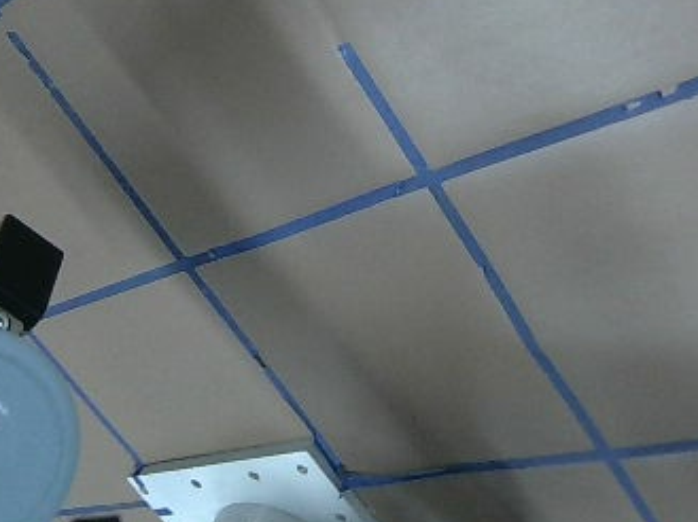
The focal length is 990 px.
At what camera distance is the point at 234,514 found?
0.934 metres

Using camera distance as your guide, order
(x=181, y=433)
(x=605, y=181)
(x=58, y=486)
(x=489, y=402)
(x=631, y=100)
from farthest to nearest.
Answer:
(x=181, y=433) > (x=489, y=402) > (x=605, y=181) > (x=631, y=100) > (x=58, y=486)

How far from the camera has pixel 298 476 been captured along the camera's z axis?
875mm

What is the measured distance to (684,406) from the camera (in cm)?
65.5

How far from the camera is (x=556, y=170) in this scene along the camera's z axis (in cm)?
57.9

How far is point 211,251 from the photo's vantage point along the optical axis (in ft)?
2.475

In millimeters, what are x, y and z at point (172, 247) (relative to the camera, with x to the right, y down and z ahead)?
(-137, -11, 771)

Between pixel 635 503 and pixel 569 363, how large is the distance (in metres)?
0.135

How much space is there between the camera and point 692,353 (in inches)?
24.55

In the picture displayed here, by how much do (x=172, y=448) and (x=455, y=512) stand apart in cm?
28.5

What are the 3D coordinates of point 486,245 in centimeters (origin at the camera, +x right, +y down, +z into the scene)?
(8.9, -1.0, 63.8)

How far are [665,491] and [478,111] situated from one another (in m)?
0.318

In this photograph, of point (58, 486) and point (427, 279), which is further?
point (427, 279)

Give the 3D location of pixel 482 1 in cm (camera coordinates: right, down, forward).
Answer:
(7.3, -14.2, 53.1)

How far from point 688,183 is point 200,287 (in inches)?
15.47

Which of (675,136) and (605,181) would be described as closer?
(675,136)

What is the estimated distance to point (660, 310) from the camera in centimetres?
61.3

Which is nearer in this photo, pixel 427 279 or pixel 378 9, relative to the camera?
pixel 378 9

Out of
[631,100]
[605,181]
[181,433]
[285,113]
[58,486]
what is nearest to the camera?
[58,486]

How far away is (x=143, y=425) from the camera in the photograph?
3.116 ft

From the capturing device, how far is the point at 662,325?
2.033 feet

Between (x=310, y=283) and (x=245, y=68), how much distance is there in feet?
0.579

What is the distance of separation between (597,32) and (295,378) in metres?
0.403
